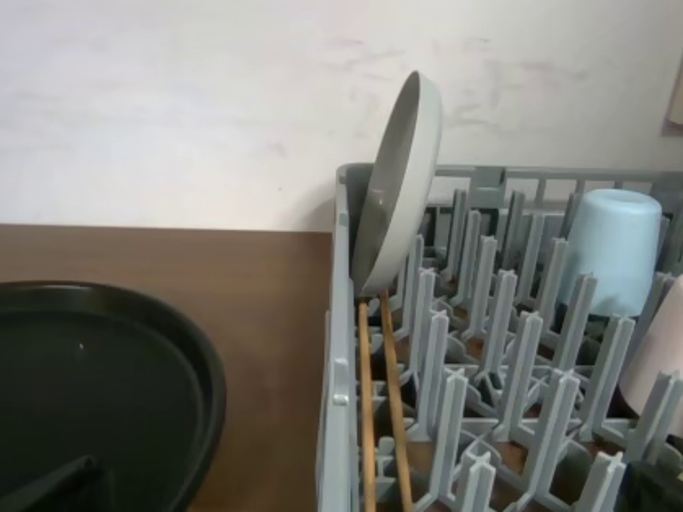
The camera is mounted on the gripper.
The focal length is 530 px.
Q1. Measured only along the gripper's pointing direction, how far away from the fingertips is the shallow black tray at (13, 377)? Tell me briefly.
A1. 24.0 centimeters forward.

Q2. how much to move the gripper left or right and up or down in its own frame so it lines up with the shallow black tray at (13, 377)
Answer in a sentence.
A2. Move the gripper 24.9 centimeters to the left and 13.9 centimeters down.

